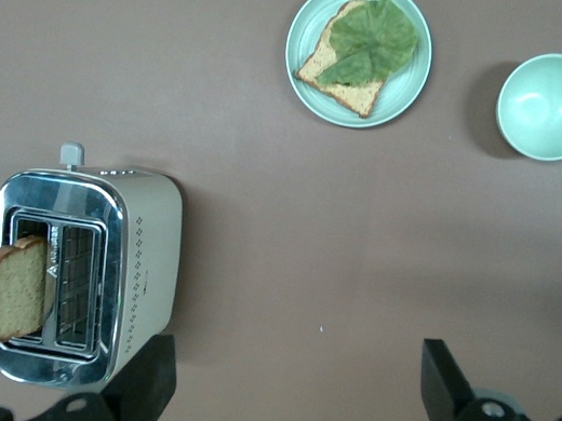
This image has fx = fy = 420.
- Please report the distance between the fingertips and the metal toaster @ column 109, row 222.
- approx. 0.37 metres
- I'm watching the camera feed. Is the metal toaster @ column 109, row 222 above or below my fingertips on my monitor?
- above
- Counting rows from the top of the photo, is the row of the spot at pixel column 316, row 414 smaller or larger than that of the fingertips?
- larger
